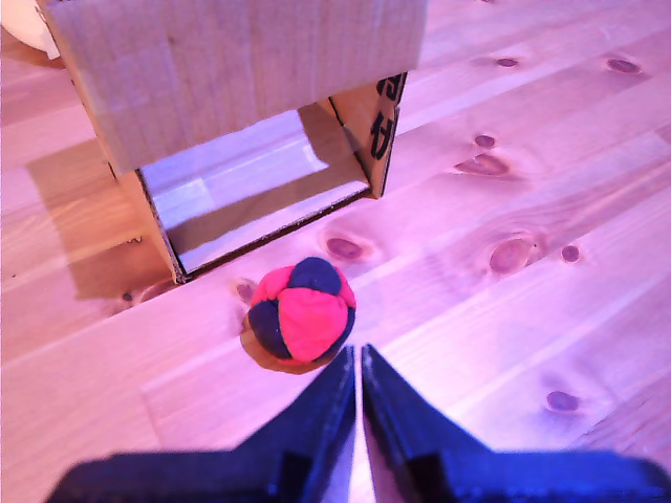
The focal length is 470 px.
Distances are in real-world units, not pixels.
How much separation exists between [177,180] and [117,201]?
5.3cm

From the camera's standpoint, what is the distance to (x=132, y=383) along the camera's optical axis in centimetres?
25.1

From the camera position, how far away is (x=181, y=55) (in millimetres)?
173

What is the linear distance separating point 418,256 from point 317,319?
9.8 cm

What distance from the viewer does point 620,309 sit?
29.2cm

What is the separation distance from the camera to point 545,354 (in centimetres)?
27.3

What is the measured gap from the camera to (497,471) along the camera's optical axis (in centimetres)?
5.4

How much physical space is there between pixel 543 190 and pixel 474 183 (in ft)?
0.163

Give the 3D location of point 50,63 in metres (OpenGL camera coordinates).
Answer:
(-0.232, 0.156, -0.383)

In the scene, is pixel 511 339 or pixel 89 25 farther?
pixel 511 339

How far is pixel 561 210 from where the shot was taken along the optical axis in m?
0.331

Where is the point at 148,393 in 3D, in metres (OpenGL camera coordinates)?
(-0.099, -0.072, -0.249)

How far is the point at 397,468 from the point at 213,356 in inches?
8.00

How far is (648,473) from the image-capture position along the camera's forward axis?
54 millimetres

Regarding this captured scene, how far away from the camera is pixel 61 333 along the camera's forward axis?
0.263 meters

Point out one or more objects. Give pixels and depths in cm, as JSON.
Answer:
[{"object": "wooden table", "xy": [544, 346], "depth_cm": 27.6}, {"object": "footbag", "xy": [301, 312], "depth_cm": 23.4}, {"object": "dice tower", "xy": [225, 73], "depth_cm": 18.7}]

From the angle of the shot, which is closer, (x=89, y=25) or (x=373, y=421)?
(x=373, y=421)

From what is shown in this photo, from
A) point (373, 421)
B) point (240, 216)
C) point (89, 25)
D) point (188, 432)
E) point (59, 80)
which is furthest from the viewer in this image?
point (59, 80)
